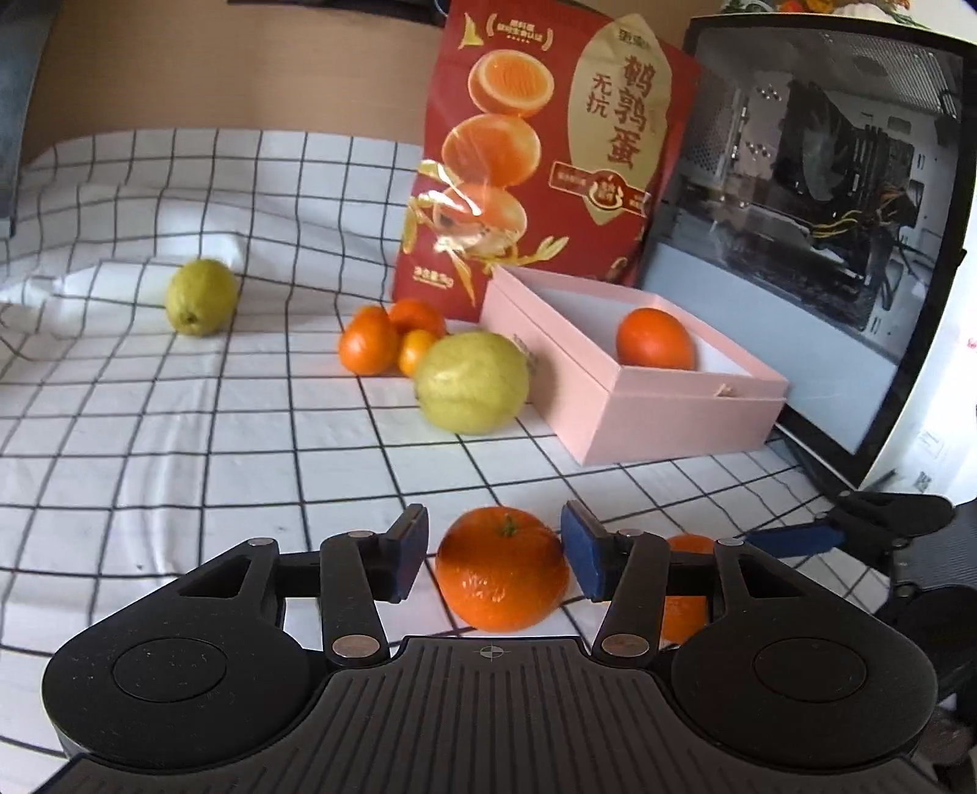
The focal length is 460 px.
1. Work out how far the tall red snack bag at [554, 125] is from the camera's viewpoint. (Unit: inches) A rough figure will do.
14
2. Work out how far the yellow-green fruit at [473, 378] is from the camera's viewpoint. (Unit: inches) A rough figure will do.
10
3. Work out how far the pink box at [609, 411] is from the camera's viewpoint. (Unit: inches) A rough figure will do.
10
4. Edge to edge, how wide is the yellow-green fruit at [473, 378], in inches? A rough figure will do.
3
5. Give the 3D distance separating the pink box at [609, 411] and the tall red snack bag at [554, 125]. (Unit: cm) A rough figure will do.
28
